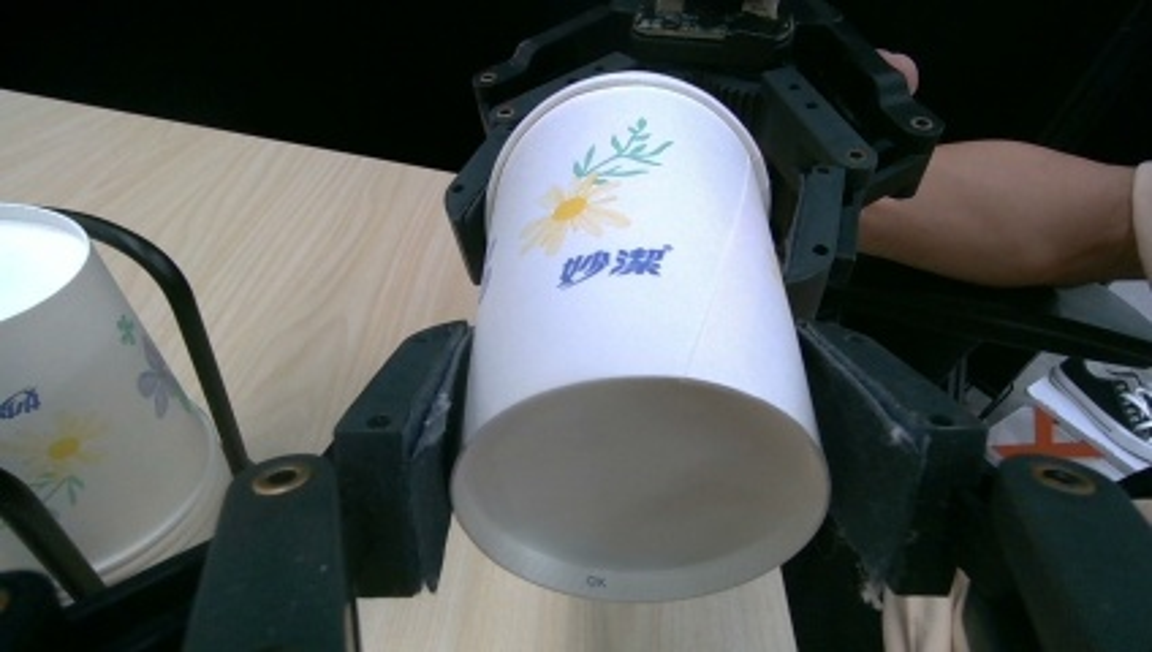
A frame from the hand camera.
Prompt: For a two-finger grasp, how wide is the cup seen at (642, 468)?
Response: 4.5cm

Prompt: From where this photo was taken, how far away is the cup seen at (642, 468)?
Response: 7.6cm

